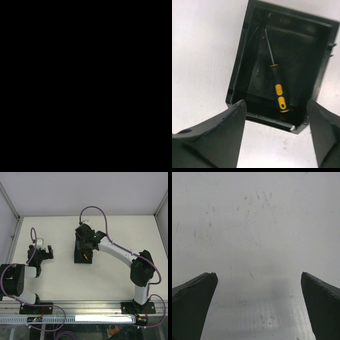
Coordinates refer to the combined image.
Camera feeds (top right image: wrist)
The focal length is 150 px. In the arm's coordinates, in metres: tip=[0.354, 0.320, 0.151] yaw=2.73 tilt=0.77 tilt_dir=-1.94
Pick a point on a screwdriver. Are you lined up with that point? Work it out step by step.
Screwdriver: pixel (278, 89)
Going straight down, the gripper lands at: (280, 89)
Gap right in the image ≈ -0.003 m
Gap up in the image ≈ 0.000 m
Image right, in the arm's axes = (cos(yaw), sin(yaw)) = (cos(2.73), sin(2.73)) = (-0.916, 0.400)
Image up, in the arm's axes = (-sin(yaw), cos(yaw)) = (-0.400, -0.916)
Move = gap right * image right + gap up * image up = -0.003 * (-0.916, 0.400) + 0.000 * (-0.400, -0.916) = (0.003, -0.001) m
Target = tip + move = (0.354, 0.320) + (0.003, -0.001) = (0.357, 0.319) m
Length of the move = sqrt(0.003^2 + (-0.001)^2) = 0.003 m
Lined up (within 0.02 m)? 0.003 < 0.02, so yes
